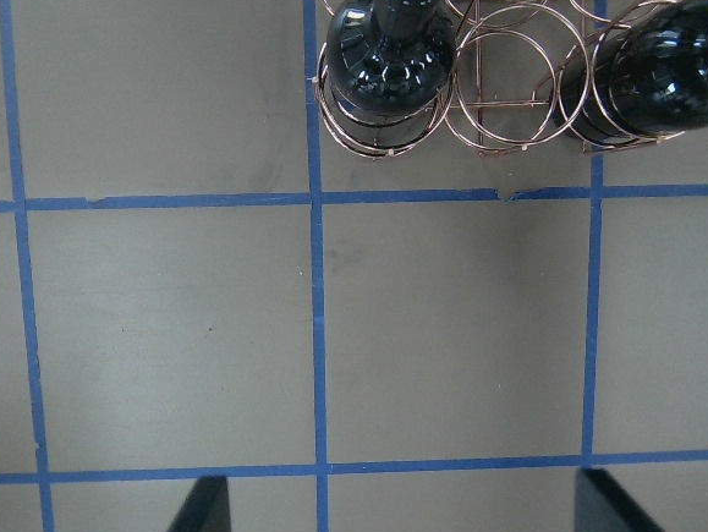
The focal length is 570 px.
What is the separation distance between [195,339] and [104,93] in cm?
21.5

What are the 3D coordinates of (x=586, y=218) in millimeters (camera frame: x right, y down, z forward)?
(197, -41, 478)

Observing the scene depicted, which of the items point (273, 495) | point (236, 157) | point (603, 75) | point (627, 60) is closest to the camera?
point (627, 60)

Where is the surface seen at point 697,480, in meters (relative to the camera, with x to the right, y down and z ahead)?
(0.314, 0.196, 0.508)

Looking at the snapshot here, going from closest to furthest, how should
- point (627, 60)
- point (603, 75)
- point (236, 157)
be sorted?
point (627, 60) < point (603, 75) < point (236, 157)

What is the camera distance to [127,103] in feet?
1.516

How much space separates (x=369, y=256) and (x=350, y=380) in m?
0.111

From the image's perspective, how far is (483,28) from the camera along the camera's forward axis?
45.6 centimetres

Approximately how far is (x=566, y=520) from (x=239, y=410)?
1.030 ft

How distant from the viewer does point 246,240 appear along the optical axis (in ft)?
1.564

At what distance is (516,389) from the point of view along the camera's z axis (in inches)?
19.51

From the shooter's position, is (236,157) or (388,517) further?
(388,517)

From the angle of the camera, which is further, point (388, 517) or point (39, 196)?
point (388, 517)

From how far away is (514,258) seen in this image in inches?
18.97

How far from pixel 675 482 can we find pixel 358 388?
0.303 m

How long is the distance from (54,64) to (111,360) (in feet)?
0.812

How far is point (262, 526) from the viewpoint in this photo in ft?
1.665

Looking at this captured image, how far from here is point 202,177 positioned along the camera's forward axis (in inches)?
18.50

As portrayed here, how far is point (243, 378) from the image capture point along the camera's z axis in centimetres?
49.1

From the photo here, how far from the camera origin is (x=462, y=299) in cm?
48.5

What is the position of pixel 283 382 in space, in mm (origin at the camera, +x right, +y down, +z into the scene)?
(-62, 101, 492)

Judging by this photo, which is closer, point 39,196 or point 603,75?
point 603,75

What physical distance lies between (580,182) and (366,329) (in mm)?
220
